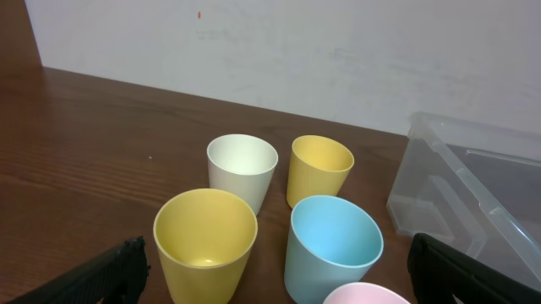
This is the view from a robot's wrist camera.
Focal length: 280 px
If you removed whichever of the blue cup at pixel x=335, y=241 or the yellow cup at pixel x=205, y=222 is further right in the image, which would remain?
the yellow cup

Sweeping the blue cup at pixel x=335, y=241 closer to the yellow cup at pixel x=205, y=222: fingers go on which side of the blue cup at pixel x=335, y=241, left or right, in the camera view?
right

